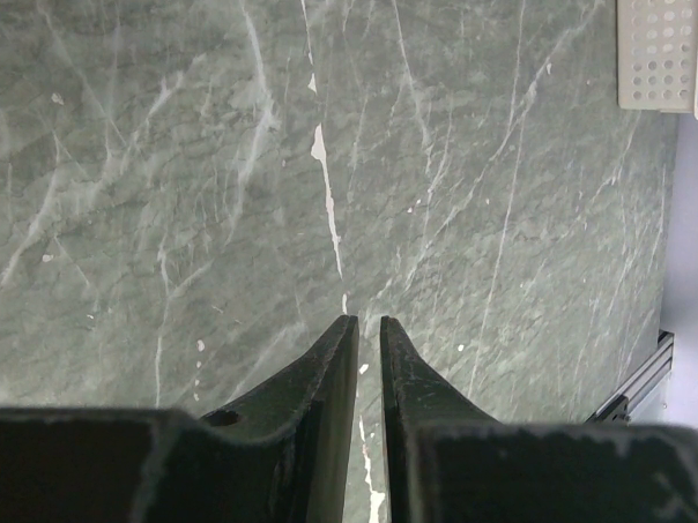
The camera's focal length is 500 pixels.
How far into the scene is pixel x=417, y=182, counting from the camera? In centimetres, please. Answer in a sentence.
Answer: Pixel x=417, y=182 sits 36.7 cm from the camera.
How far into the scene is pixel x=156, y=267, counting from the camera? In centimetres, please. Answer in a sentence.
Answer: Pixel x=156, y=267 sits 26.5 cm from the camera.
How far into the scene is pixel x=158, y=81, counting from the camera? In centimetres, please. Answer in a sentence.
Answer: Pixel x=158, y=81 sits 24.8 cm from the camera.
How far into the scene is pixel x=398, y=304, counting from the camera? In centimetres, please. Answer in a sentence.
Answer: Pixel x=398, y=304 sits 37.9 cm from the camera.
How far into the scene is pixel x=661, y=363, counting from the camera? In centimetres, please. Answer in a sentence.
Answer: Pixel x=661, y=363 sits 79.2 cm from the camera.
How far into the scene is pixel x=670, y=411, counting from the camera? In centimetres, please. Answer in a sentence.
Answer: Pixel x=670, y=411 sits 85.2 cm from the camera.
